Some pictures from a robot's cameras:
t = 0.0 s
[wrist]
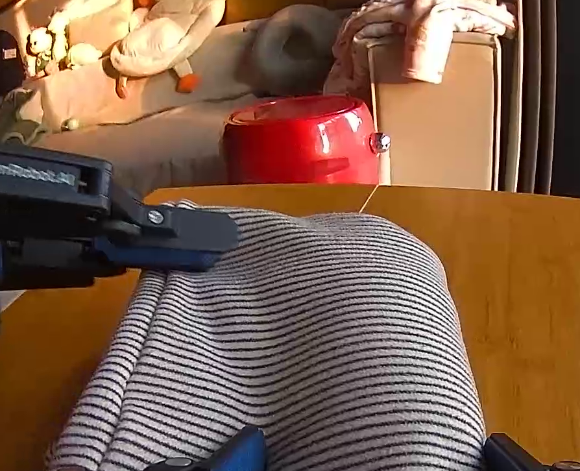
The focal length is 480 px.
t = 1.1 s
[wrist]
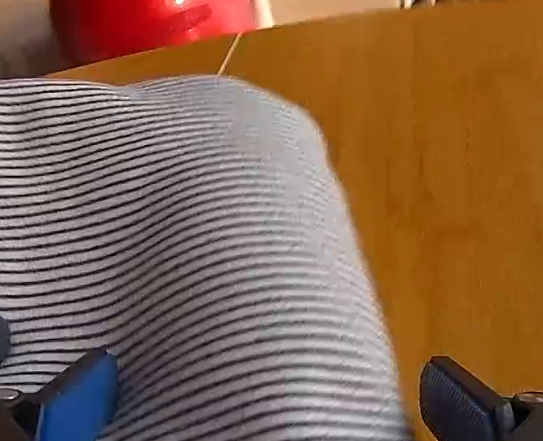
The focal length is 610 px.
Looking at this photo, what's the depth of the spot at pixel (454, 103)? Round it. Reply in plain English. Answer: The spot at pixel (454, 103) sits 30 cm from the camera.
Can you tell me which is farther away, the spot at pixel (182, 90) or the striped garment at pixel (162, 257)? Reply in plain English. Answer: Of the spot at pixel (182, 90) and the striped garment at pixel (162, 257), the one with the larger depth is the spot at pixel (182, 90).
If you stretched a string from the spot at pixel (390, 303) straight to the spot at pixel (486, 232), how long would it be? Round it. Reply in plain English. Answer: The direct distance between the spot at pixel (390, 303) and the spot at pixel (486, 232) works out to 5 cm.
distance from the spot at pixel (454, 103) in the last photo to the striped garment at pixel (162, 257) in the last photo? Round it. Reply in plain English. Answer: The distance separating the spot at pixel (454, 103) in the last photo and the striped garment at pixel (162, 257) in the last photo is roughly 21 cm.
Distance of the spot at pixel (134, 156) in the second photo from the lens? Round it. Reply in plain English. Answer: From the lens, the spot at pixel (134, 156) in the second photo is about 17 cm away.
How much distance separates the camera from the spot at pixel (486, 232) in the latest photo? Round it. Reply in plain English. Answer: Relative to the camera, the spot at pixel (486, 232) in the latest photo sits at a depth of 22 cm.
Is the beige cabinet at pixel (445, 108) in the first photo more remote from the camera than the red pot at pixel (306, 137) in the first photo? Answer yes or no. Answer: Yes
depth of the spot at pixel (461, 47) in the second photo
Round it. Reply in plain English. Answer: The spot at pixel (461, 47) in the second photo is at a depth of 35 cm.
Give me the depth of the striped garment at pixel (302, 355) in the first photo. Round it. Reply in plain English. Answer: The distance between the lens and the striped garment at pixel (302, 355) in the first photo is 15 cm.
